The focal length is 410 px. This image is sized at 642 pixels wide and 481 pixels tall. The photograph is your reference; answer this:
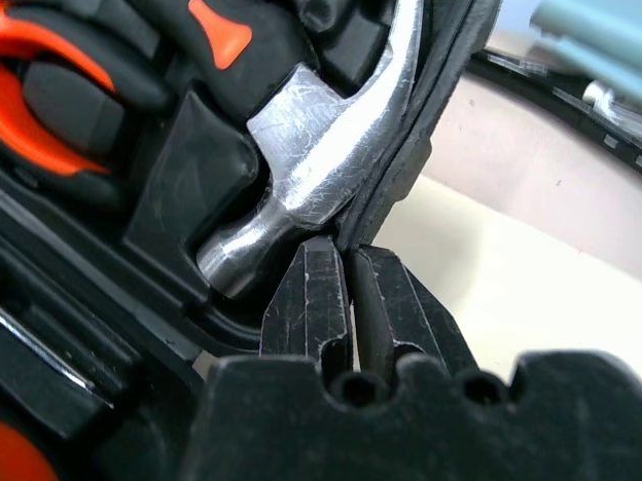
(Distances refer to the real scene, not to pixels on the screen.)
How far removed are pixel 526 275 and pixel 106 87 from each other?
0.198 meters

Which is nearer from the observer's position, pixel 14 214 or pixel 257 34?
pixel 257 34

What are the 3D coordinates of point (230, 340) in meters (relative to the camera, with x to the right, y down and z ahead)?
(-0.030, 0.033, 0.136)

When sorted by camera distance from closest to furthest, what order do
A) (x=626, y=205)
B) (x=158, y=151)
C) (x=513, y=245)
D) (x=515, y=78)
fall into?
(x=158, y=151) < (x=513, y=245) < (x=626, y=205) < (x=515, y=78)

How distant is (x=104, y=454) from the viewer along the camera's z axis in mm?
116

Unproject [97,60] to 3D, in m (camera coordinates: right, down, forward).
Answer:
(-0.073, -0.059, 0.131)

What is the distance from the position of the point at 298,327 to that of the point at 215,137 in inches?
3.11

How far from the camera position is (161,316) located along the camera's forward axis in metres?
0.133

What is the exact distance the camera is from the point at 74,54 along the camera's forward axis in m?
0.133

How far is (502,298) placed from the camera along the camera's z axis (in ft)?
0.621

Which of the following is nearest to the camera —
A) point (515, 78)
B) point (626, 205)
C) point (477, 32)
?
point (477, 32)

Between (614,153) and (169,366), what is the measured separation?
33.3 centimetres

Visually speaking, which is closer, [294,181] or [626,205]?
[294,181]

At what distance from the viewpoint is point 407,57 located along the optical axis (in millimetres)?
104

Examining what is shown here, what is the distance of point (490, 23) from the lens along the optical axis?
0.334ft

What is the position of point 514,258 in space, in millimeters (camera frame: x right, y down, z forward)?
(99, 9, 210)

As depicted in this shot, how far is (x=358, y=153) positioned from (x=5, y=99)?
136mm

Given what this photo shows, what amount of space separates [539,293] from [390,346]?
0.159m

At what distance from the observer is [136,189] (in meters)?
0.145

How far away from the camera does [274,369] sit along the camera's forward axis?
0.199ft

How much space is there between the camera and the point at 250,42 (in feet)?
0.367
